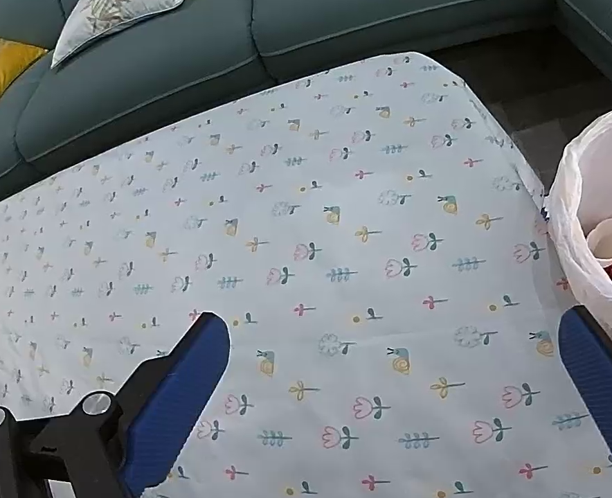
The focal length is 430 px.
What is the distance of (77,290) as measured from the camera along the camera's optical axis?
0.42 m

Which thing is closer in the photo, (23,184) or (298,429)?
(298,429)

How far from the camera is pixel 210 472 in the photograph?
0.28 meters

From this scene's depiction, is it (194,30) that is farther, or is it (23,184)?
(23,184)

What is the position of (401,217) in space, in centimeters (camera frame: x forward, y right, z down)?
(34.1, 7.8, -2.5)

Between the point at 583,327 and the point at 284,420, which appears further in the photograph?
the point at 284,420

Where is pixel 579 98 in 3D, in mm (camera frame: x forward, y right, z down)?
(887, 699, -381)

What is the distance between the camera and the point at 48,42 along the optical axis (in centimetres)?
120.8

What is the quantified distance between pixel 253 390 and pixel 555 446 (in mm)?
211

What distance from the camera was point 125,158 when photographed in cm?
52.2

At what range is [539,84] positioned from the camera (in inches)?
37.64

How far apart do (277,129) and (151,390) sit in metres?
0.40

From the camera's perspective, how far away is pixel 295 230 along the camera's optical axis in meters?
0.37

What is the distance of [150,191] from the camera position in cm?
46.6

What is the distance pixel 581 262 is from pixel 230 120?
0.41 m

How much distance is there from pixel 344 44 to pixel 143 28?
1.617 feet

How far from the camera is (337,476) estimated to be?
0.828 feet
